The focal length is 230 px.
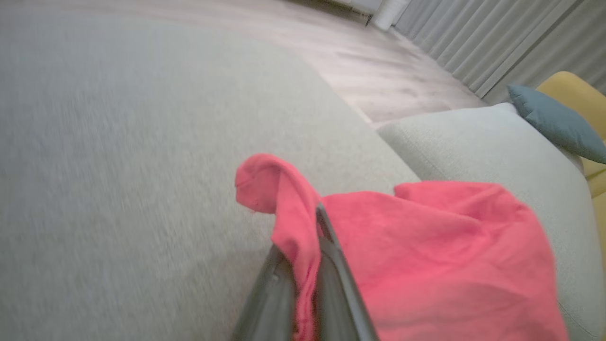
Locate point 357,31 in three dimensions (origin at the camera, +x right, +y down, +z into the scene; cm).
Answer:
(53.7, -157.6, 229.9)

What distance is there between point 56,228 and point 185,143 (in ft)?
0.322

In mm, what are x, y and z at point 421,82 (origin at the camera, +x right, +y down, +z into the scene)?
(1061, -964, 2082)

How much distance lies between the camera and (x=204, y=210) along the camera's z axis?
0.161m

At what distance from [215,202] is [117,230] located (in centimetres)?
5.9

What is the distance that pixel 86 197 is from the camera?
142 mm

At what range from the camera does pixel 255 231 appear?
16.5 cm

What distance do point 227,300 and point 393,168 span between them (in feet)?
0.833

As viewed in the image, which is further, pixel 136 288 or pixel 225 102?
pixel 225 102

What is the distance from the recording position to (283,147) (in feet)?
0.758

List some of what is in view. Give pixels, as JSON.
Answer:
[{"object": "garment", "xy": [426, 246]}]

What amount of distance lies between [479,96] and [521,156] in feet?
9.645

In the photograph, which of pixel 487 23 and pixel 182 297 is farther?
pixel 487 23

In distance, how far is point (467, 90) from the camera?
2.744m

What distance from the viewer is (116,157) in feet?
0.536

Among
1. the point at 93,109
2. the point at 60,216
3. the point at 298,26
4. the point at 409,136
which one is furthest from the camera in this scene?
the point at 298,26

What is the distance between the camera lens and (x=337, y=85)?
132.1 cm

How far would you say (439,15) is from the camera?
116.34 inches
